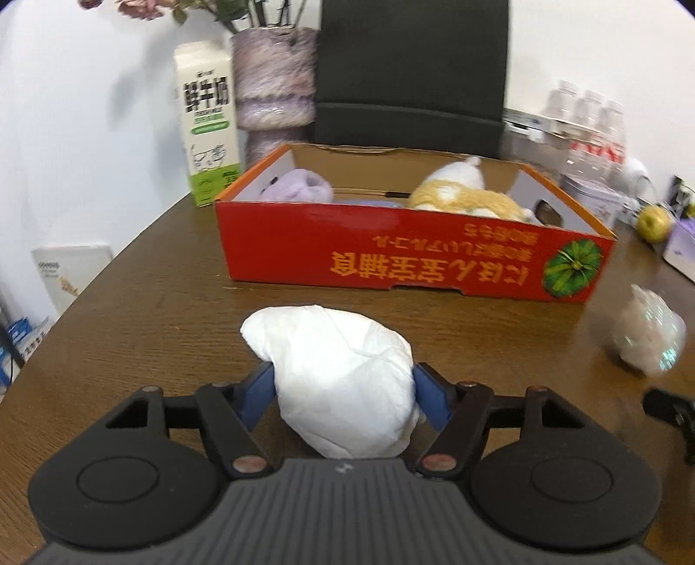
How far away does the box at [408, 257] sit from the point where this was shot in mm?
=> The box at [408, 257] is at a depth of 229 mm.
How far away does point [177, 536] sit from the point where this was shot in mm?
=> Point [177, 536] is at a depth of 36 mm.
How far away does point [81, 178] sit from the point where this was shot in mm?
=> Point [81, 178] is at a depth of 545 mm.
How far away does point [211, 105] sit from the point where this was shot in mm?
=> Point [211, 105] is at a depth of 338 mm.
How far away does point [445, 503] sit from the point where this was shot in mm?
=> Point [445, 503] is at a depth of 47 mm.
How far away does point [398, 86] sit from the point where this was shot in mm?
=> Point [398, 86] is at a depth of 356 mm.
